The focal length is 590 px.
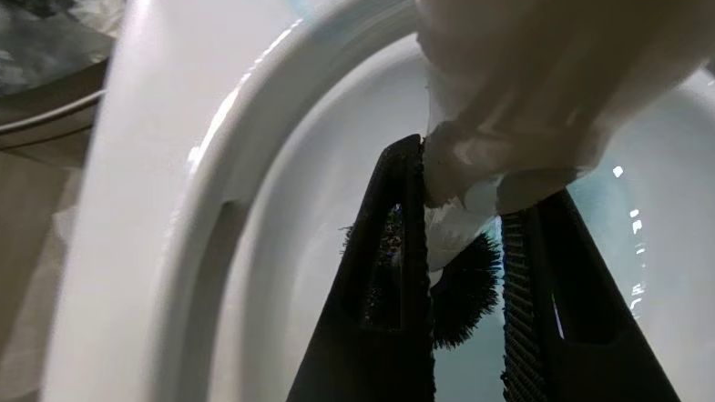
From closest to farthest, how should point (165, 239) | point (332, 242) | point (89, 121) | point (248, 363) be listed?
point (165, 239) < point (248, 363) < point (332, 242) < point (89, 121)

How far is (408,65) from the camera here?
0.998 ft

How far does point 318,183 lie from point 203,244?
3.40 inches

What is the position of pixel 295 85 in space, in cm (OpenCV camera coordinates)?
(-2.7, -5.1, 26.5)

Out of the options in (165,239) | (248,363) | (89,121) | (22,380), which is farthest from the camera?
(22,380)

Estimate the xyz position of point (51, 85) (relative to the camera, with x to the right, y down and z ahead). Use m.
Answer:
(-0.197, -0.075, 0.396)

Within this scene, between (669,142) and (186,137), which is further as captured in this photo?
(669,142)

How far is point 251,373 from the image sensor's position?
306mm

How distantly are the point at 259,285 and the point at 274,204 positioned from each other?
0.042m

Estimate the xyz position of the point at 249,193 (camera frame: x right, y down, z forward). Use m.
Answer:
(-0.050, -0.004, 0.282)

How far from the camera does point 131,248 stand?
240 millimetres

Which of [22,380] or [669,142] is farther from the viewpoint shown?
[22,380]

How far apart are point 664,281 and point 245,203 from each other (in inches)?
9.50

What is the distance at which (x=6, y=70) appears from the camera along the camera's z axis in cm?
42.8

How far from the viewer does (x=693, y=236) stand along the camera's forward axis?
1.033 ft

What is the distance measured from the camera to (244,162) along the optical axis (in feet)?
0.869

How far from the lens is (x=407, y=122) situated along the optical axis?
332 millimetres

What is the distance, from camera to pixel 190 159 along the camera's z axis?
0.241 metres

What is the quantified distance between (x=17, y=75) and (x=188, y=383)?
0.287m

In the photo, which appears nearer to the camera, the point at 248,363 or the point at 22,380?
the point at 248,363

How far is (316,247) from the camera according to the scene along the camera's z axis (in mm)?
342

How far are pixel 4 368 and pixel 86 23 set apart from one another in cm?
44.1

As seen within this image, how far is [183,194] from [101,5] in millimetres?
351
